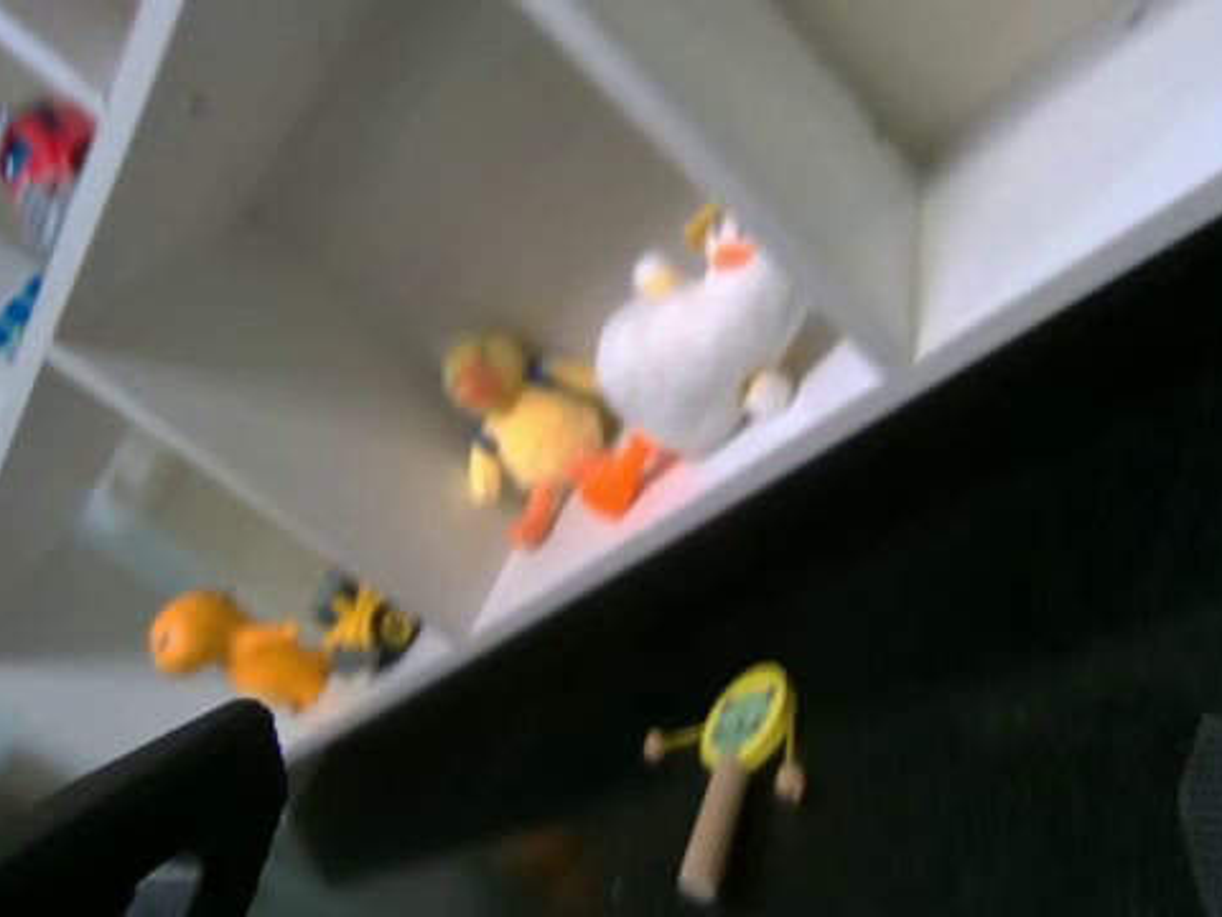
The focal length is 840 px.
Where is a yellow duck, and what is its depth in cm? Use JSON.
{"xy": [528, 396], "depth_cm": 50.9}
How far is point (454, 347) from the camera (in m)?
0.554
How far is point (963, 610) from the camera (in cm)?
33.1
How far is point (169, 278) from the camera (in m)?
0.458
